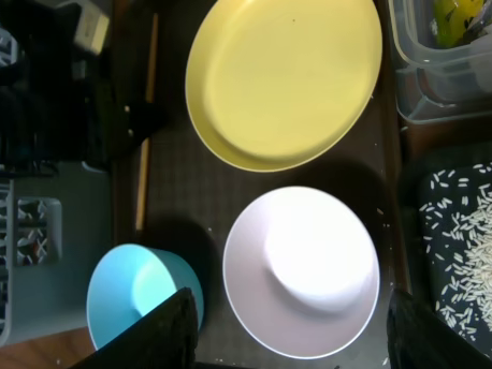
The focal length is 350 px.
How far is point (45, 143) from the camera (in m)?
0.26
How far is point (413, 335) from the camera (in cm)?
7.9
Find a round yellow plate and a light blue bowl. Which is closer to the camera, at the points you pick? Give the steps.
Round yellow plate: at (283, 69), depth ≈ 31.0 cm
Light blue bowl: at (142, 274), depth ≈ 35.8 cm
Compare the depths: 31.0 < 35.8
Answer: round yellow plate
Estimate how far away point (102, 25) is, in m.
0.30
